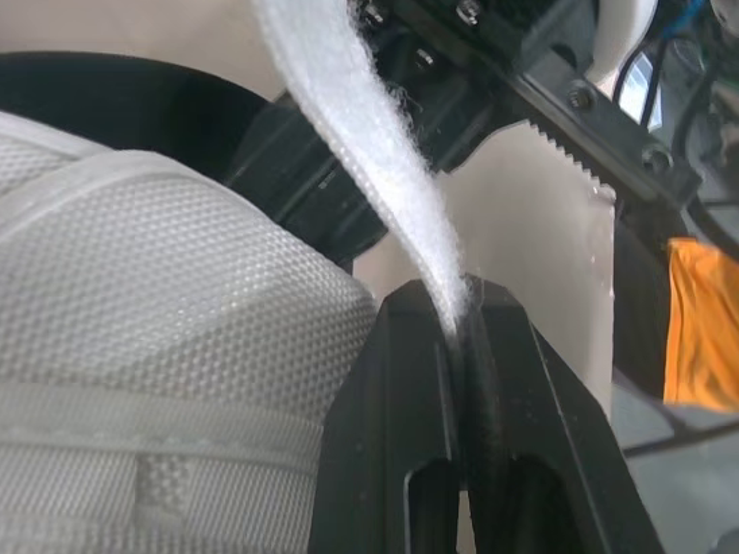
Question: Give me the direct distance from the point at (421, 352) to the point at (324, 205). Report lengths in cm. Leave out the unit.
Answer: 3.3

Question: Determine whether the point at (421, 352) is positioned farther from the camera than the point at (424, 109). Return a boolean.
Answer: false

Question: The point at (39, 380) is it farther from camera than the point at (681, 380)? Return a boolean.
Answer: false

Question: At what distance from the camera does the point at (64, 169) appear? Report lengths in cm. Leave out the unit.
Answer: 7.5

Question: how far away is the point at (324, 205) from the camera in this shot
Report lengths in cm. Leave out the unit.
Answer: 9.0

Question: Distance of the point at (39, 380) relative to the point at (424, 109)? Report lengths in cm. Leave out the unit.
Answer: 7.8

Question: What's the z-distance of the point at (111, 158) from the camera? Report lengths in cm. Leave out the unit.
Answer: 7.8

